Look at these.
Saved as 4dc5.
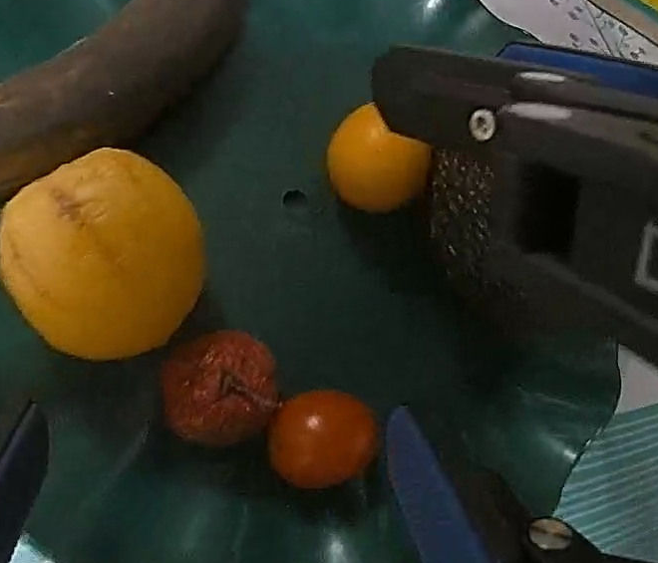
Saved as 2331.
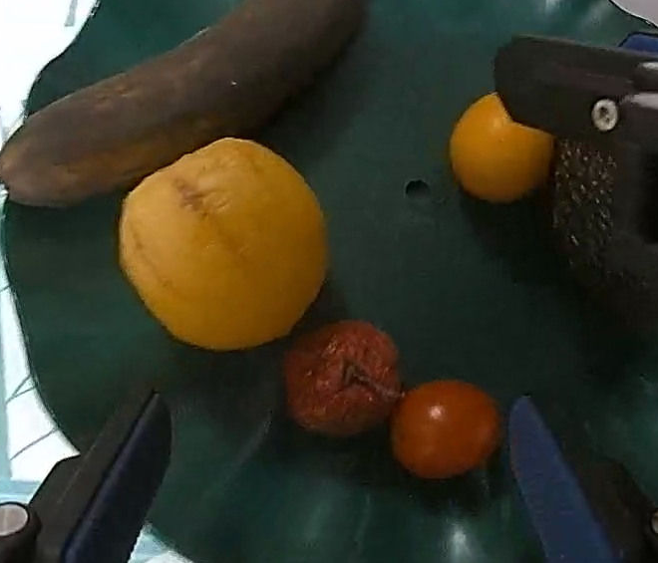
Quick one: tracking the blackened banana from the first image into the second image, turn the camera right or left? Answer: right
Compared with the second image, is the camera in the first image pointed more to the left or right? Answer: right
